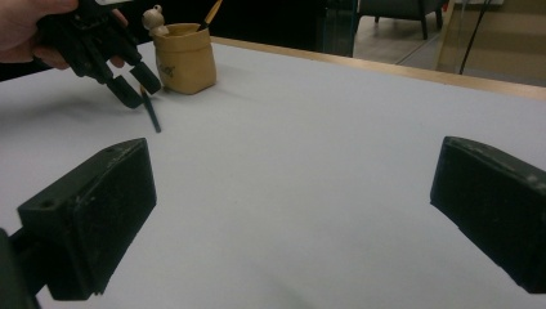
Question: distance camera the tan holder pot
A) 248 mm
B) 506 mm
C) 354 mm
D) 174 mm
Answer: C) 354 mm

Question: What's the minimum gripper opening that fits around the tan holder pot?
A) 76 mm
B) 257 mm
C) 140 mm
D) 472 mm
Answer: A) 76 mm

